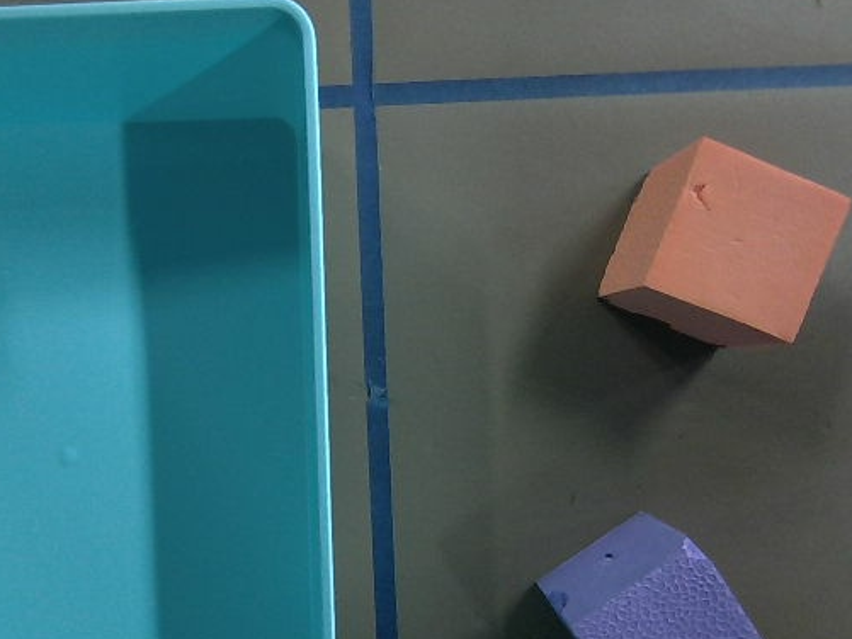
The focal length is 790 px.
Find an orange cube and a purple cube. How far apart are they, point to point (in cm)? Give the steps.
Orange cube: pixel (727, 243), depth: about 30.1 cm
Purple cube: pixel (647, 604), depth: about 30.8 cm
Gap across the image: about 14.2 cm
Depth gap = 30.8 - 30.1 = 0.7 cm
Total distance = sqrt(gap across the image^2 + depth gap^2) = sqrt(14.2^2 + 0.7^2) = 14.2 cm
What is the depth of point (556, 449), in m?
0.363
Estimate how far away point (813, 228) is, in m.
0.300
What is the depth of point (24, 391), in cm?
36.0
